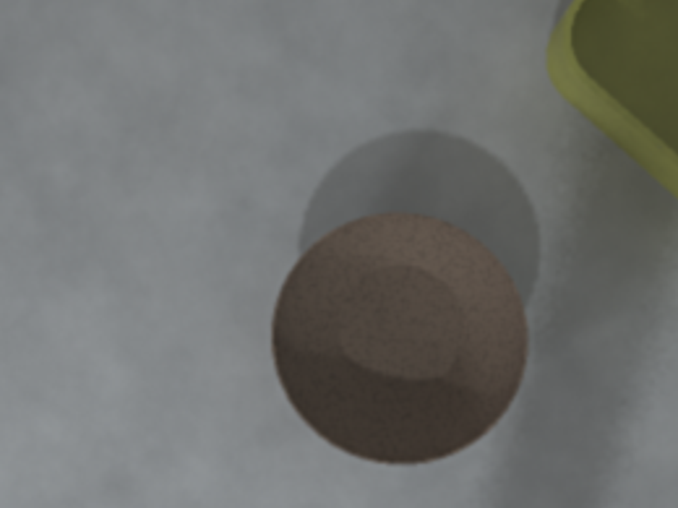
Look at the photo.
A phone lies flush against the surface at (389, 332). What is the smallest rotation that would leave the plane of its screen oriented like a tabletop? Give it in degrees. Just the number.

0

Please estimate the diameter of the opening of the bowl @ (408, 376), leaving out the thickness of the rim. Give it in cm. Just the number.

11.1

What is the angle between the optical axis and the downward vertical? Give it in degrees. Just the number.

9

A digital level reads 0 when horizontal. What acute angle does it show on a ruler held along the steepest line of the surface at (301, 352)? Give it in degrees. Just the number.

52

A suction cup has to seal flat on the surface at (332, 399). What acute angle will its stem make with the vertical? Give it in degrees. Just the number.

49

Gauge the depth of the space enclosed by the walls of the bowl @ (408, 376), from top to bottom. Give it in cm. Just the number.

3.2

